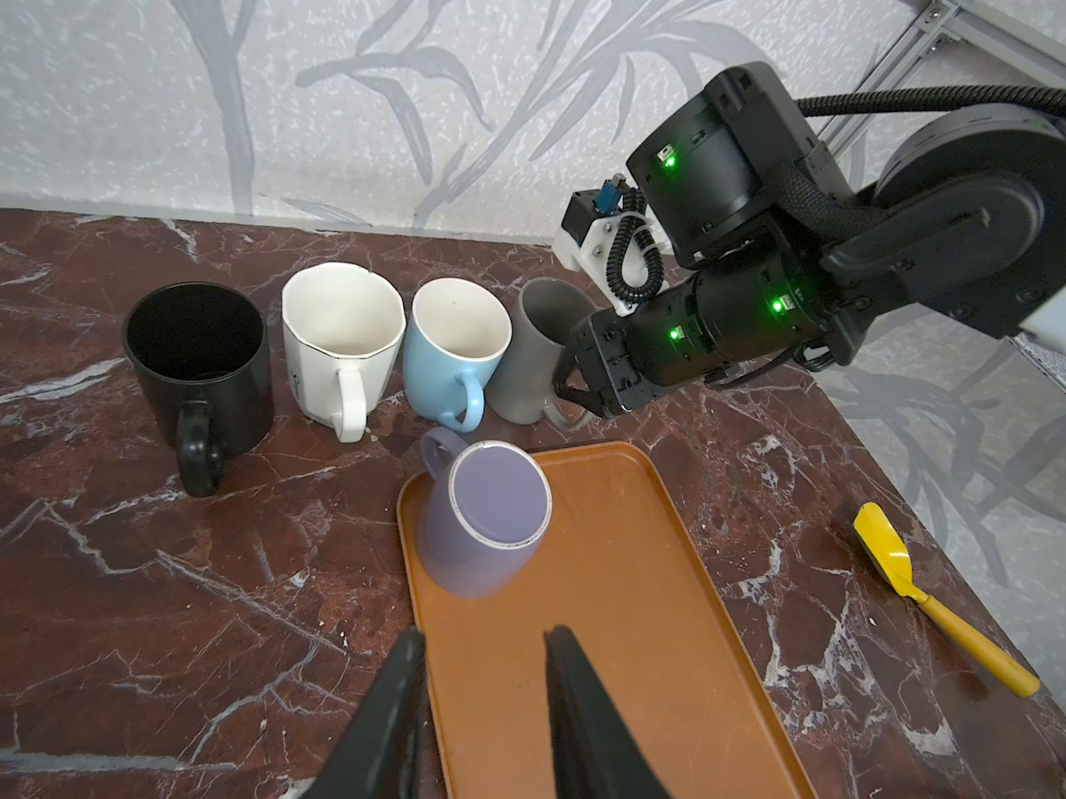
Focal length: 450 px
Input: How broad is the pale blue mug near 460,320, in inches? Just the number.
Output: 2.9
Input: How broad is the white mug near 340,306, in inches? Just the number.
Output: 2.9
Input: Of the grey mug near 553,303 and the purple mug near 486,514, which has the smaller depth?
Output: purple mug
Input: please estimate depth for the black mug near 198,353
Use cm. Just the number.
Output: 34.8
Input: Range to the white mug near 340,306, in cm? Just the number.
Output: 35.5
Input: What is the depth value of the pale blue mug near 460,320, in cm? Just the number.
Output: 40.1
